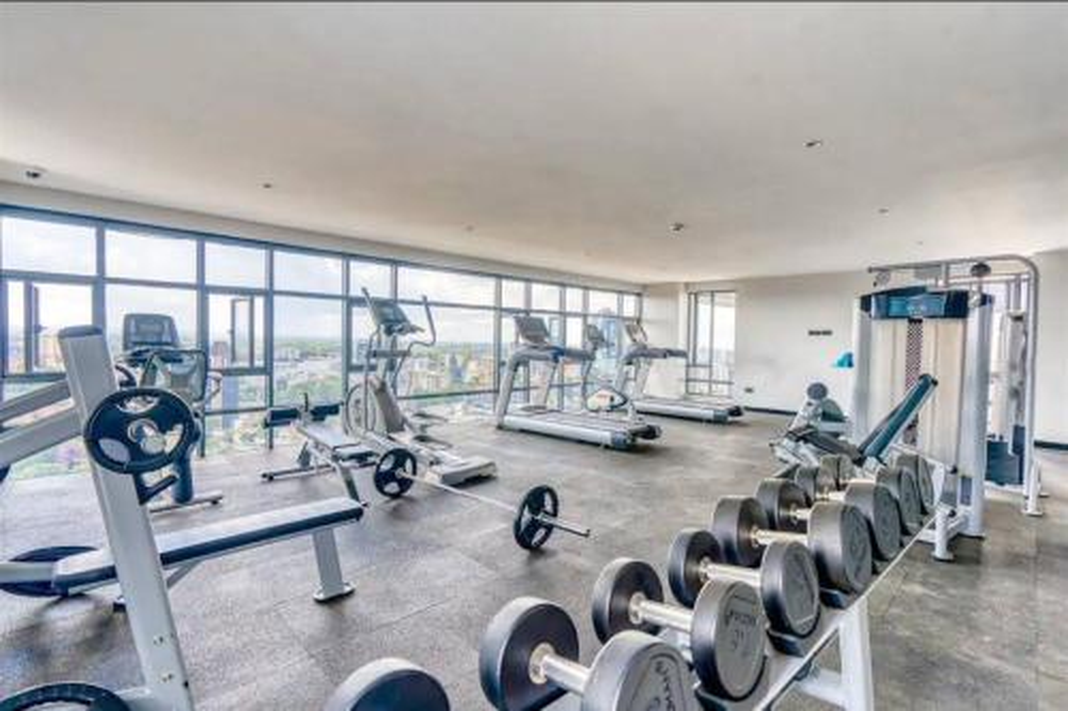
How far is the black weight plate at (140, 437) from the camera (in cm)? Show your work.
Endpoints: (83, 432), (198, 432)
Physical size ≈ 33.5 cm
Size in pixels = 198 − 83 = 115 px
Focal length ≈ 520 px
Distance = focal length × physical size ÷ size in pixels = 520 × 33.5 ÷ 115 = 151.5 cm
